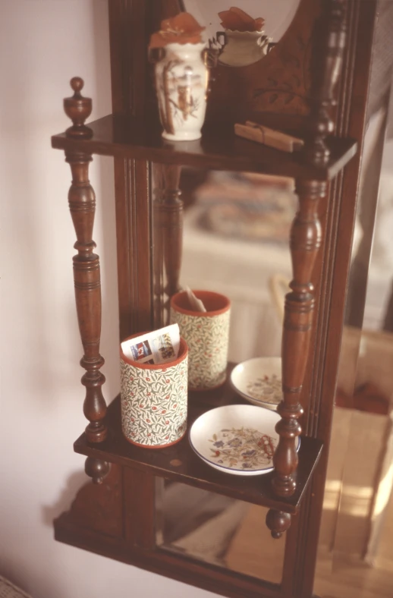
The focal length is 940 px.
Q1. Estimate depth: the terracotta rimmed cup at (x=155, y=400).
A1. 97.3cm

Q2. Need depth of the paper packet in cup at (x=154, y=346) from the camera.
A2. 100.7cm

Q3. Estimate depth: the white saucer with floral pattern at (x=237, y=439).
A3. 102.0cm

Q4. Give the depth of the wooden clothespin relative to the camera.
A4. 88.3cm

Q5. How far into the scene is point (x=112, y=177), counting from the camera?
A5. 105.4cm

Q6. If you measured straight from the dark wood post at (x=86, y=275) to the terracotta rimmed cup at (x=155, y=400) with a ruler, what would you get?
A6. 14.8cm

